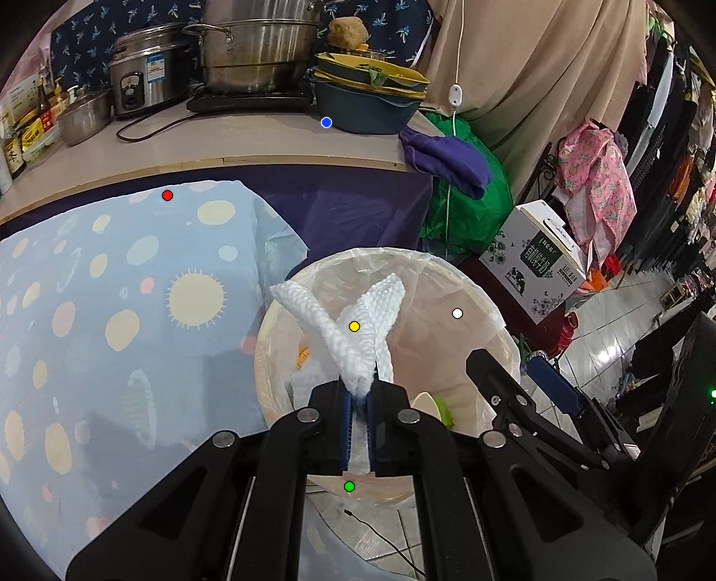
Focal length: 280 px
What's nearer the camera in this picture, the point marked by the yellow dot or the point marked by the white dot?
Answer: the point marked by the yellow dot
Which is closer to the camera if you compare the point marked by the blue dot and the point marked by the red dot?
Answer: the point marked by the red dot
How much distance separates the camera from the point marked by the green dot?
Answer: 0.157 m
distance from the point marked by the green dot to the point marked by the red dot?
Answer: 0.427 m
